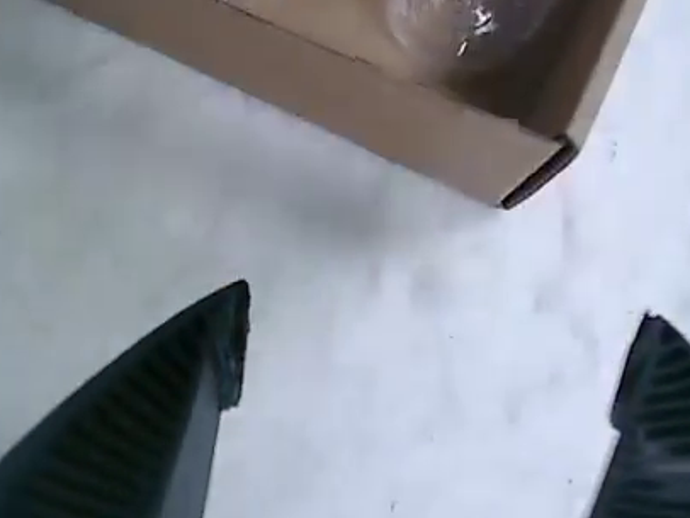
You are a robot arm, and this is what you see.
Depth estimate for the surface at (x=282, y=306), please.
20.5 centimetres
Which sits further from the lens, the surface at (x=578, y=131) or the surface at (x=532, y=187)?
The surface at (x=532, y=187)
depth from camera for the surface at (x=157, y=393)
10.8 centimetres
Distance between the surface at (x=282, y=306) and the surface at (x=412, y=415) please
4.4 centimetres
